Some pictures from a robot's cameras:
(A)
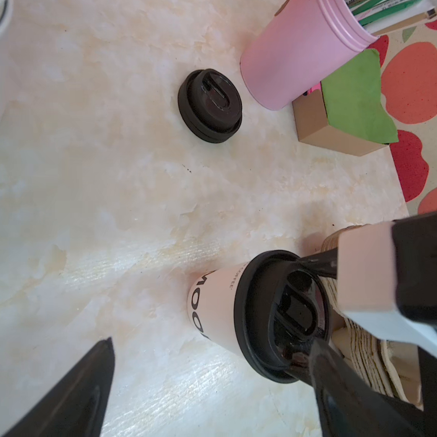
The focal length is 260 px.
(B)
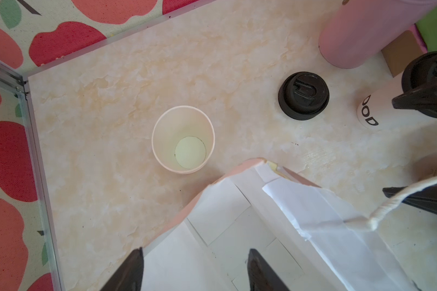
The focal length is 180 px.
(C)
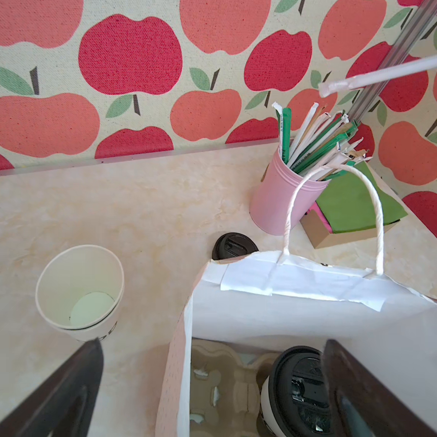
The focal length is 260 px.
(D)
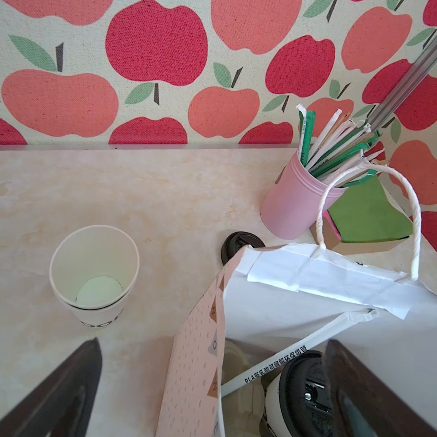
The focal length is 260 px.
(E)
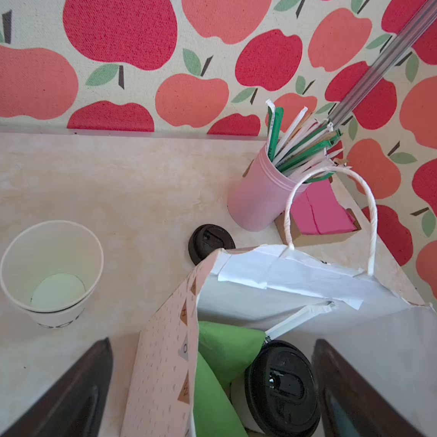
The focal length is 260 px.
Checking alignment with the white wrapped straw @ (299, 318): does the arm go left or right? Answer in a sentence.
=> With the gripper as reference, the white wrapped straw @ (299, 318) sits to the right.
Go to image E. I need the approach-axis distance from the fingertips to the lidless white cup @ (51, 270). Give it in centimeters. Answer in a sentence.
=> Moving straight along its axis, the tool tip reaches the level of the lidless white cup @ (51, 270) after 19.6 cm.
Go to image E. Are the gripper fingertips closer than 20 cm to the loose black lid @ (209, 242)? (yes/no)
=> no
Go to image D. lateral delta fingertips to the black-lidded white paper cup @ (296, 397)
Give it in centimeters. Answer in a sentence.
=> The sideways correction needed to align the end effector with the black-lidded white paper cup @ (296, 397) is 8.2 cm right.
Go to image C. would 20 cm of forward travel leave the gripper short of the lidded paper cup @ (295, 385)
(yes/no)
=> no
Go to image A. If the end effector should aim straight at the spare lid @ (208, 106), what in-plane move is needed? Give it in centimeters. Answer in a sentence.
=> Getting the TCP in line with the spare lid @ (208, 106) takes 0.3 cm left and 4.8 cm up.
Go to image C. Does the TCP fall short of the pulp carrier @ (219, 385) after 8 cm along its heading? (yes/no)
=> yes
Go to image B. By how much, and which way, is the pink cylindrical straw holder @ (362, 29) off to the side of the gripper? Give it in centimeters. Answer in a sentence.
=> The lateral offset of the pink cylindrical straw holder @ (362, 29) from the gripper fingertips is 27.1 cm right.
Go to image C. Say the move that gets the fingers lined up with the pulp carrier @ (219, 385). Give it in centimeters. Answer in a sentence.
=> To line the gripper up with the pulp carrier @ (219, 385), it should move 1.0 cm right and 26.2 cm down.
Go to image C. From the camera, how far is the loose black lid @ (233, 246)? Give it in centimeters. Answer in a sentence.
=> The range from the camera to the loose black lid @ (233, 246) is 47.6 cm.
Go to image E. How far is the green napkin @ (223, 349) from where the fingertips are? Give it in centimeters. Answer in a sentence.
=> The distance separating the green napkin @ (223, 349) from the fingertips is 19.3 cm.
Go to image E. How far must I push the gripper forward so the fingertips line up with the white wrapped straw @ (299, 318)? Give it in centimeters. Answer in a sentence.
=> Measured along the approach axis, the fingertips are short of the white wrapped straw @ (299, 318) by 13.0 cm.
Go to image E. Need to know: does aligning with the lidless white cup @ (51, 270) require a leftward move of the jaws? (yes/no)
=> yes
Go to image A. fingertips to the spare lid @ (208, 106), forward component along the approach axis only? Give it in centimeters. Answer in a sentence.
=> Along the tool axis, the spare lid @ (208, 106) sits beyond the tool tip by 26.2 cm.
